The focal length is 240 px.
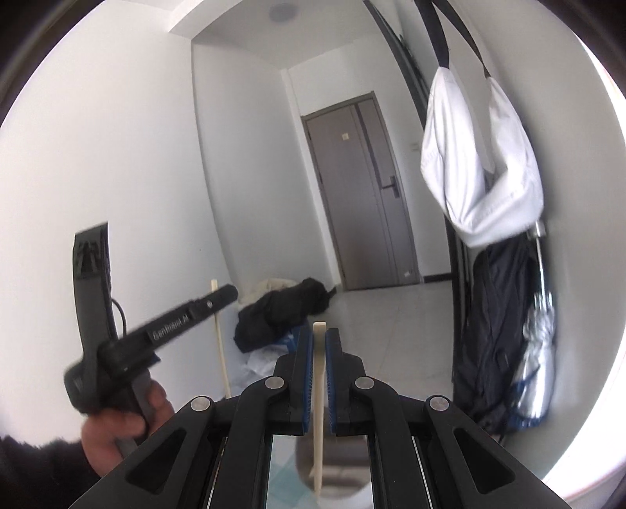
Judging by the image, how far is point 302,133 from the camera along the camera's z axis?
2313 millimetres

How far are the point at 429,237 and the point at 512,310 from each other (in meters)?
2.07

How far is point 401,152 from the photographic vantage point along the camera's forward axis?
2020 mm

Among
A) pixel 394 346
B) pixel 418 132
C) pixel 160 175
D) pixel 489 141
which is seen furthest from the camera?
pixel 418 132

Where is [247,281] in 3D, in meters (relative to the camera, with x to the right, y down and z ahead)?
(-0.466, 0.064, 1.488)

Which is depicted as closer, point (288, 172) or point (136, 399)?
point (136, 399)

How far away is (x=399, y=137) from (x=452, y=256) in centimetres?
173.2

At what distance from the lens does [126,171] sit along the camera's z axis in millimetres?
766

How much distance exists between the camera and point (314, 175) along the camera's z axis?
2424 mm

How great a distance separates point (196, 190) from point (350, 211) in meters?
1.63

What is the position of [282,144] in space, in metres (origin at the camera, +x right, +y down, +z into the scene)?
(-0.359, -1.198, 2.031)

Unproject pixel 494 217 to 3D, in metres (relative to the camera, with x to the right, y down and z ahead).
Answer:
(0.235, -0.073, 0.257)

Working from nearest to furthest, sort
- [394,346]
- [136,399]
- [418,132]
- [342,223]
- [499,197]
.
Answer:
[136,399], [499,197], [394,346], [418,132], [342,223]

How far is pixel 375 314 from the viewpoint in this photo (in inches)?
75.85

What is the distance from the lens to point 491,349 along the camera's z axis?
0.31 m

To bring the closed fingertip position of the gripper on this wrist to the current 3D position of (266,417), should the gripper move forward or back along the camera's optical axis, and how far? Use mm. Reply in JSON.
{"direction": "back", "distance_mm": 69}

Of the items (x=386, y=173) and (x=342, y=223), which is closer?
(x=386, y=173)

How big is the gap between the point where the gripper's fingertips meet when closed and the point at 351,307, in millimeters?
2124

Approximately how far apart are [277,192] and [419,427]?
6.560ft

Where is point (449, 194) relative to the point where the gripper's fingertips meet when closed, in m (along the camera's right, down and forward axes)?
(0.194, -0.153, 0.186)

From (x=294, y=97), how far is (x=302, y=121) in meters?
0.35

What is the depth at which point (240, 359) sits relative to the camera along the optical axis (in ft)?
4.17

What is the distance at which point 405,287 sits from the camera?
7.636 ft

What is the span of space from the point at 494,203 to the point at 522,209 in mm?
44

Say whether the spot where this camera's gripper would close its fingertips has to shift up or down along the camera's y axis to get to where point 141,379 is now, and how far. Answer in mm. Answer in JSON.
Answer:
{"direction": "down", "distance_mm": 37}

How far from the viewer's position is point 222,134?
4.453 feet

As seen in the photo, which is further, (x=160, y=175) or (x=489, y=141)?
(x=160, y=175)
